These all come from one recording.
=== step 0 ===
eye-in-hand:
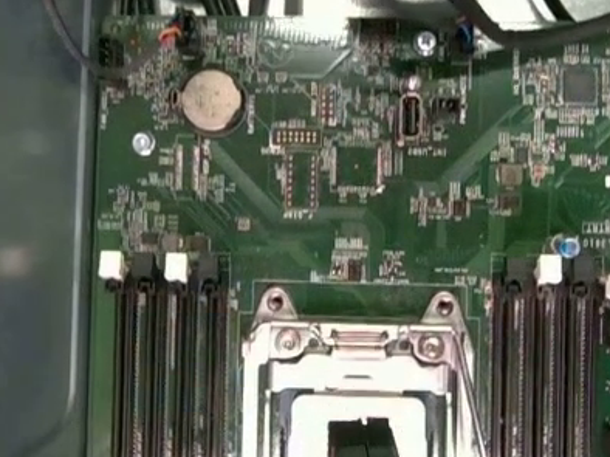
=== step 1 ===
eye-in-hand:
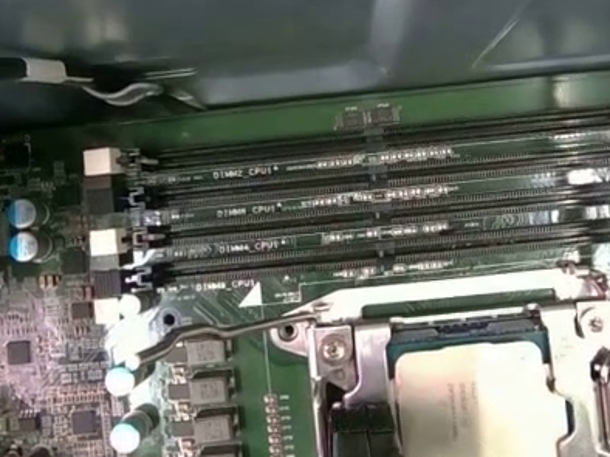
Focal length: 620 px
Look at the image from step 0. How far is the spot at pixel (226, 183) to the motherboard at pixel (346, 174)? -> roughly 4.0 cm
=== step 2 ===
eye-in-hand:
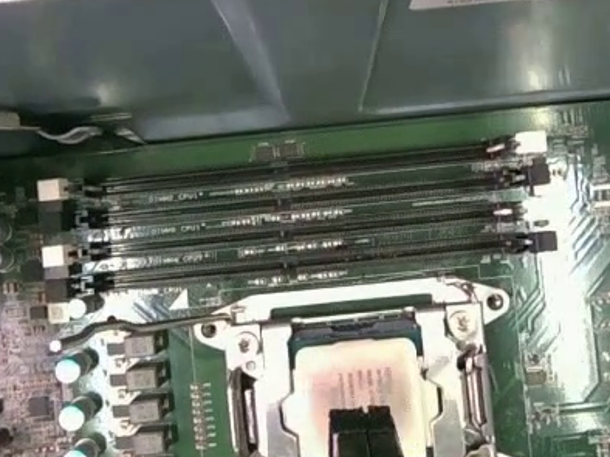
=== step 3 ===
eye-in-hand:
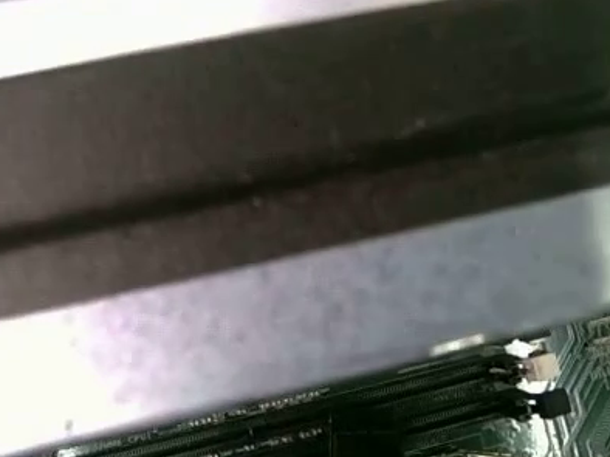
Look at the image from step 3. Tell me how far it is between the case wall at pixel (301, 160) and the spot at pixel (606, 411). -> roughly 18.2 cm
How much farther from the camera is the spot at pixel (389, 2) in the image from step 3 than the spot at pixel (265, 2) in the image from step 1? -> 11.1 cm
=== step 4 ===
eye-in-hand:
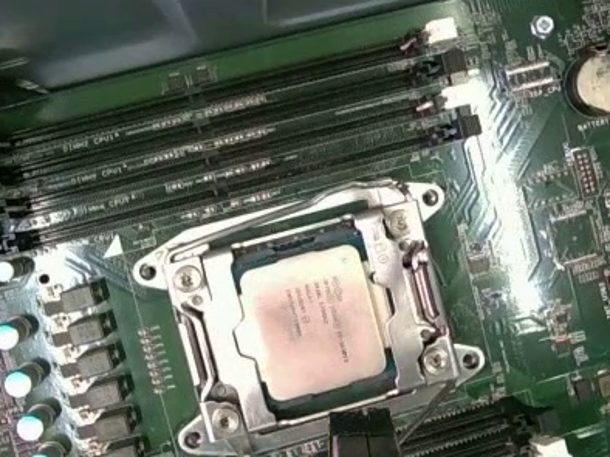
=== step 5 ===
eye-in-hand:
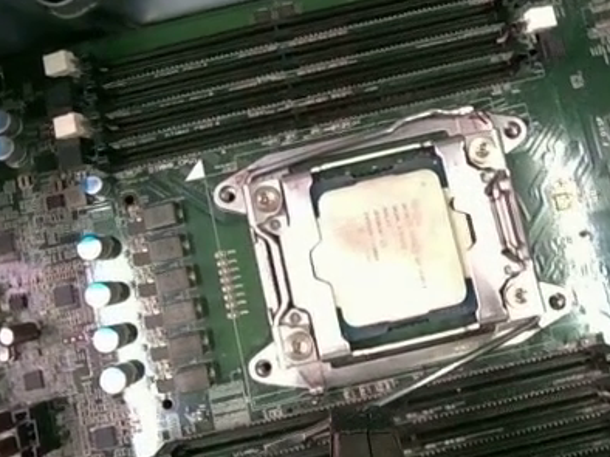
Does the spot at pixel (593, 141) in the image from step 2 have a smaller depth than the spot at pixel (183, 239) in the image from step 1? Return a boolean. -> false
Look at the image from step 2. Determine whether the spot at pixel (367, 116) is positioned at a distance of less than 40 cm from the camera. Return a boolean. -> true
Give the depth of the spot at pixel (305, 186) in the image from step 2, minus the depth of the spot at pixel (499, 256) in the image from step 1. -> 3.6 cm
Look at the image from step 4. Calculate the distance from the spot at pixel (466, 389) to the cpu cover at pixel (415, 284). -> roughly 4.1 cm
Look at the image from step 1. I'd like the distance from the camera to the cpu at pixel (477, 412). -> roughly 16.0 cm
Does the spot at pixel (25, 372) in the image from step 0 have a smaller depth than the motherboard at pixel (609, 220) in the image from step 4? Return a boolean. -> true
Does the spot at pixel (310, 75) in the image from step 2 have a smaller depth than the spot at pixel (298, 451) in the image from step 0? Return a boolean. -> true
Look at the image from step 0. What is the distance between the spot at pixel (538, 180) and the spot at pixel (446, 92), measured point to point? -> roughly 4.2 cm
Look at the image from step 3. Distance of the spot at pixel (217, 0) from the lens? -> roughly 21.2 cm
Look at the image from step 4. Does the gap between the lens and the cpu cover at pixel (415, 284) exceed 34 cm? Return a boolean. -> false
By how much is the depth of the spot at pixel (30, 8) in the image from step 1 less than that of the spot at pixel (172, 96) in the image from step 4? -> 9.6 cm
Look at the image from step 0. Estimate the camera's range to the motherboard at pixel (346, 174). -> roughly 20.5 cm
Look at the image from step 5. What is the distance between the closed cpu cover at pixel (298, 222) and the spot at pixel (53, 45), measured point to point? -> roughly 10.4 cm
